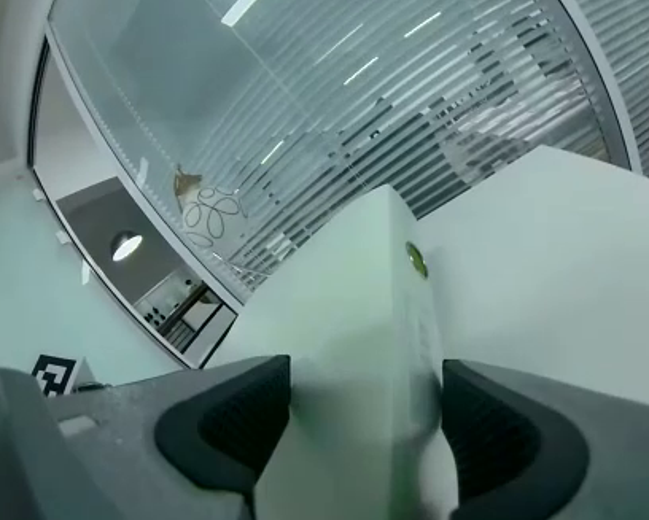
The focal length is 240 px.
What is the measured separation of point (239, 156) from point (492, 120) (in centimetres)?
51.6

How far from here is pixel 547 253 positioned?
16.2 centimetres

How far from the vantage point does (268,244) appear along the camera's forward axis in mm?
603

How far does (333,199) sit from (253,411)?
457 mm

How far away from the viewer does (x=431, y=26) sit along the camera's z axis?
268 millimetres

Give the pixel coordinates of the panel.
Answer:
(357,294)

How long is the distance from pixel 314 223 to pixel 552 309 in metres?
0.464

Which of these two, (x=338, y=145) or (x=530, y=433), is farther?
(x=338, y=145)

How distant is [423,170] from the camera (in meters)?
0.405

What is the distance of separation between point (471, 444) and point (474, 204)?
354mm

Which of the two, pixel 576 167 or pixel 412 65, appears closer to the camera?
pixel 576 167

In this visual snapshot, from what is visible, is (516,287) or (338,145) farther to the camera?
(338,145)

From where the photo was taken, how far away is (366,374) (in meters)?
0.079

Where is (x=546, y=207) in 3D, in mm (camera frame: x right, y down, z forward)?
(246, -57, 196)

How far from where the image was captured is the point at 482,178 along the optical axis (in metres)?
0.377

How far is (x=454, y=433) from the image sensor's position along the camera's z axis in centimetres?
6.8

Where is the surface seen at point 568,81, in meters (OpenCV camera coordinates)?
(0.420, -0.319, 0.224)

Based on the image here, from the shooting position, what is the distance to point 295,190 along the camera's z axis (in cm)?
50.6
